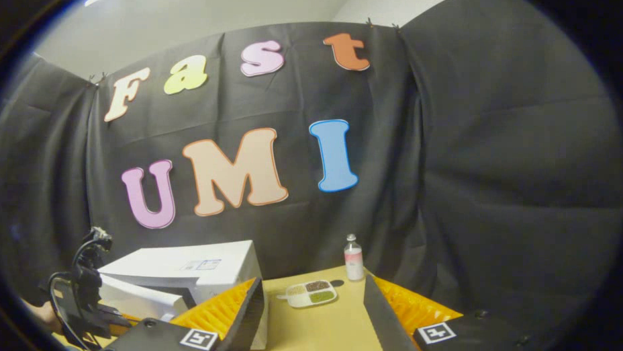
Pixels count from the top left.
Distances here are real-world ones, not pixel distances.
From pixel column 440, row 90 to pixel column 297, row 64 it is 694 mm.
The scene depth at pixel column 440, row 90 is 774 mm.
Going straight from pixel column 338, row 265 to pixel column 368, row 56 covers 1194 mm.
With pixel column 275, row 345 set to zero depth, pixel column 338, row 265 sits at 480 mm.
